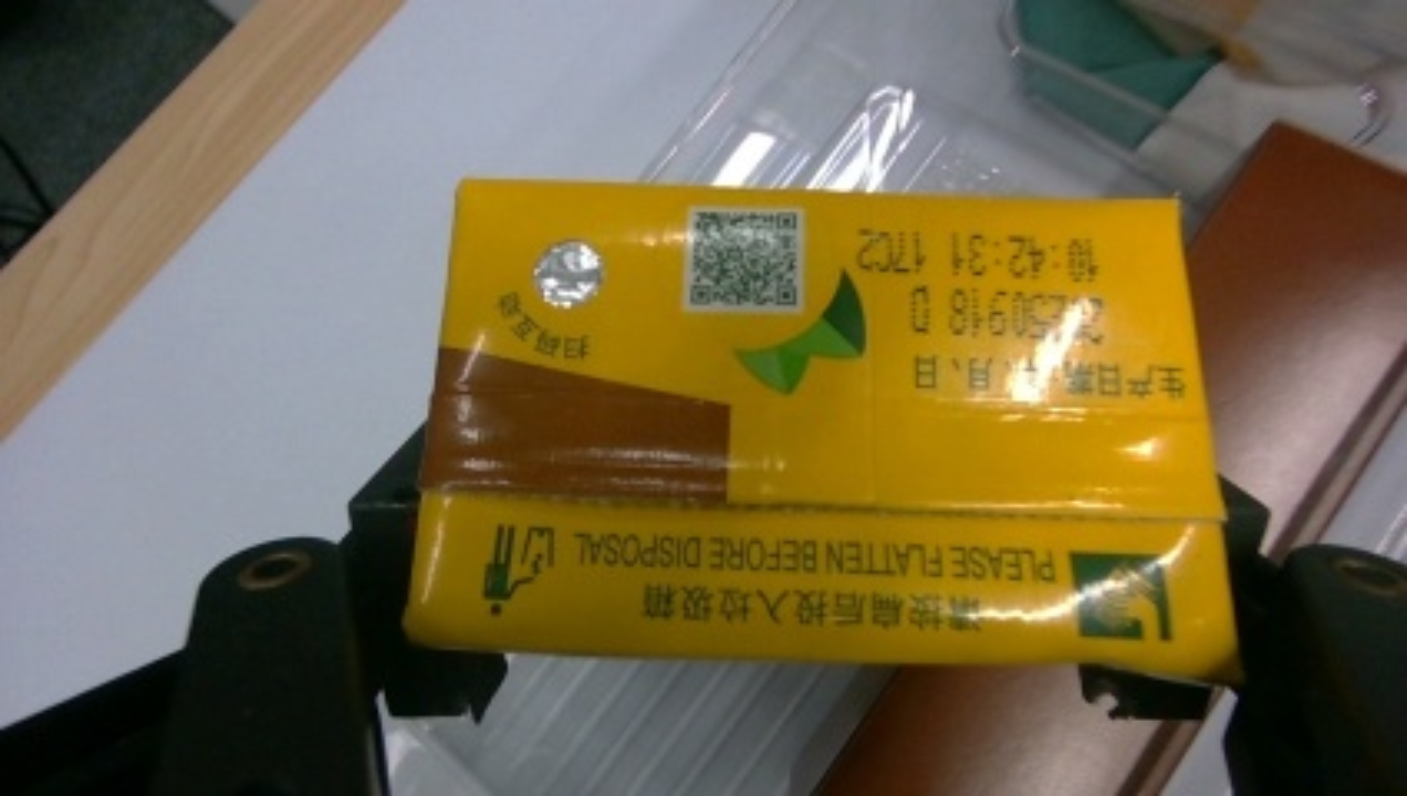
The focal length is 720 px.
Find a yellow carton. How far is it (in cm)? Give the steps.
Pixel: (824, 439)
Opposite edges: (431, 410), (1210, 442)
Apparent span = √((1210 − 431)² + (442 − 410)²) = 780 px
True span ≈ 7.8 cm
Depth = focal length × true span / apparent span = 720 × 7.8 / 780 = 7.2 cm
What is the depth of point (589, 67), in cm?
26.5
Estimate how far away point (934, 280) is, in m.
0.073
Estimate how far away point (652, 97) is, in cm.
25.8
